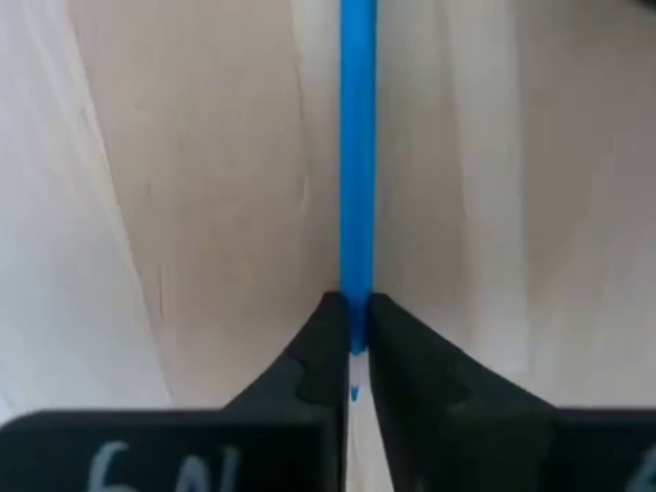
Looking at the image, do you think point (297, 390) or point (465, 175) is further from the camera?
point (465, 175)

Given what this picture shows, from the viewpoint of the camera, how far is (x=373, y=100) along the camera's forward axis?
0.088m

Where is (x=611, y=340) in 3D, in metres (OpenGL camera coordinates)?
(0.064, -0.022, -0.103)

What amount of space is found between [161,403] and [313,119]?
7.7cm

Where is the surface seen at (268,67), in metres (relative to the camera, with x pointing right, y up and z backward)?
(-0.012, 0.035, -0.086)

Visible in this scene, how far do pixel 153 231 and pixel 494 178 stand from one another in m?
0.073

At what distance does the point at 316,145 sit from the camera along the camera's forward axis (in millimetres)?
91

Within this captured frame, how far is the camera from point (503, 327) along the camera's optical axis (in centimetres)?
10.2

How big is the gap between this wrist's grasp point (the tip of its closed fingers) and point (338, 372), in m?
0.040

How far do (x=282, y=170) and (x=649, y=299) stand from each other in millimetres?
86

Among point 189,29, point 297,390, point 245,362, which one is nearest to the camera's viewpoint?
point 297,390

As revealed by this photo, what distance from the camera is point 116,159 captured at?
91mm

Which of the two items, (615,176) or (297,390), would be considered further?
(615,176)

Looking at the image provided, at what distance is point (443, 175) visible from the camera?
0.093 m

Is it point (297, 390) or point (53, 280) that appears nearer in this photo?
point (297, 390)

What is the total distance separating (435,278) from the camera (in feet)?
0.324

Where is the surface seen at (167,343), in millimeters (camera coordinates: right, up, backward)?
(-38, -23, -103)

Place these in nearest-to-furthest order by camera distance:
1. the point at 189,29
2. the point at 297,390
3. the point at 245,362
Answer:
1. the point at 297,390
2. the point at 189,29
3. the point at 245,362

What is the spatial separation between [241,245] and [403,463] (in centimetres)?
5.4

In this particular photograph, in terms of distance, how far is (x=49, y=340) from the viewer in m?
0.103

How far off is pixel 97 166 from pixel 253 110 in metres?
0.036

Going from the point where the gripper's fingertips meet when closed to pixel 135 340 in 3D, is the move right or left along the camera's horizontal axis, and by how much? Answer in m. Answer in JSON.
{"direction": "left", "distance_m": 0.051}

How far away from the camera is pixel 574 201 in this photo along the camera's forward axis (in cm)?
9.4

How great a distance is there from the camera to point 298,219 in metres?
0.095

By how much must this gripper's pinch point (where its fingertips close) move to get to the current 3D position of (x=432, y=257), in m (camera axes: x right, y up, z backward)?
(0.018, 0.015, 0.012)

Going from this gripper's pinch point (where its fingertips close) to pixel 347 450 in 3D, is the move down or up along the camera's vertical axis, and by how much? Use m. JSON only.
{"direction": "down", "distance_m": 0.033}

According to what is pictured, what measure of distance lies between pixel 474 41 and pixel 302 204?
0.151ft
